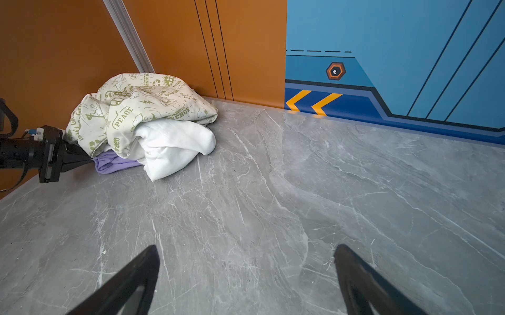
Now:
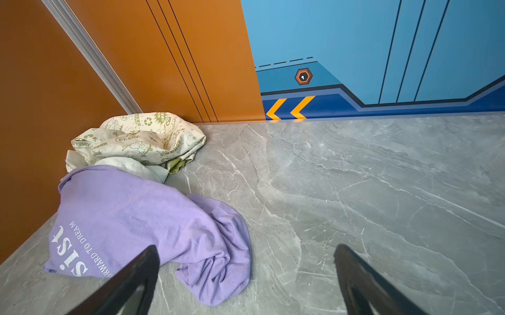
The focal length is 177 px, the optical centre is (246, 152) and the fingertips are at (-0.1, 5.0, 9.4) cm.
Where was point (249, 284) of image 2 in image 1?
[252, 270]
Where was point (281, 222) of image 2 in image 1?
[291, 217]
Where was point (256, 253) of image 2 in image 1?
[262, 242]
